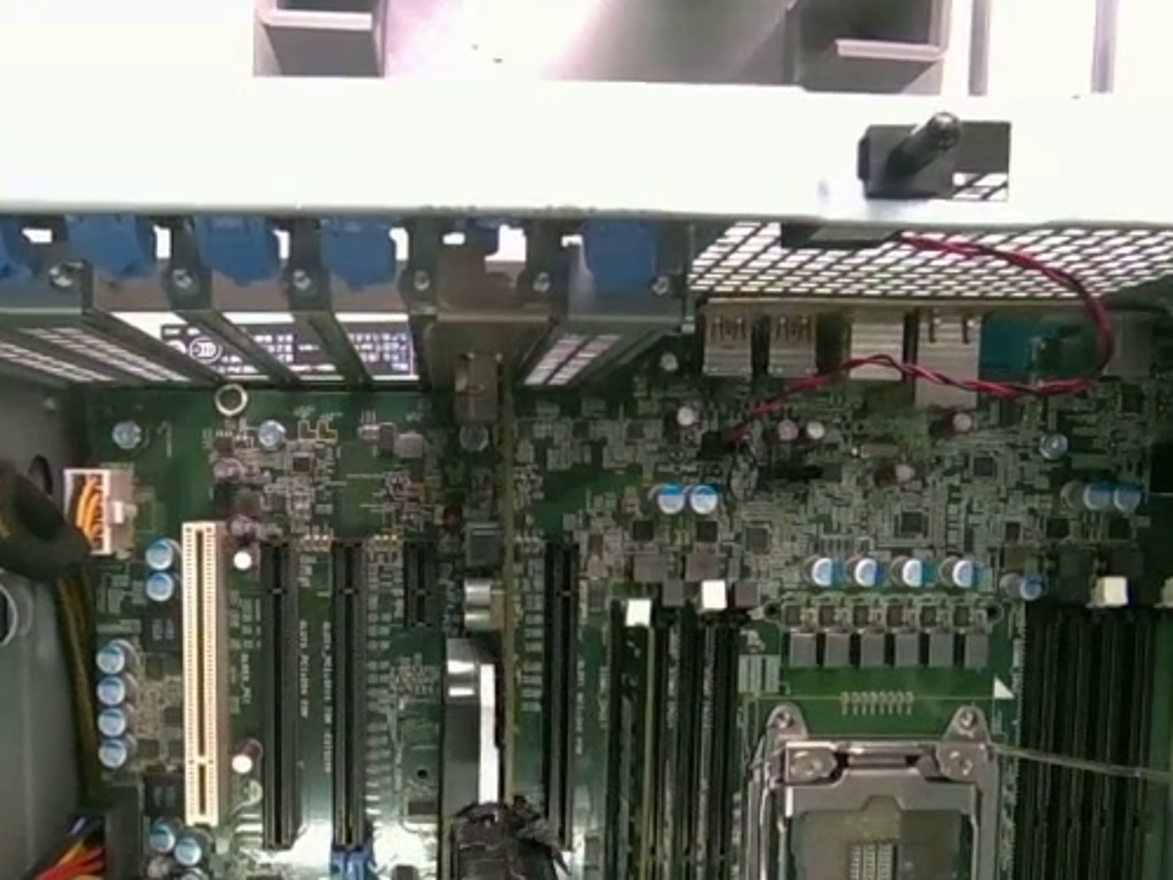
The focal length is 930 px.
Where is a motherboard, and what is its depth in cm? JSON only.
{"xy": [683, 611], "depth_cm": 26.7}
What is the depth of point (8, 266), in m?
0.15
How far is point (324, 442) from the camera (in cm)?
26.7
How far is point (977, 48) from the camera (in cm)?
28.2
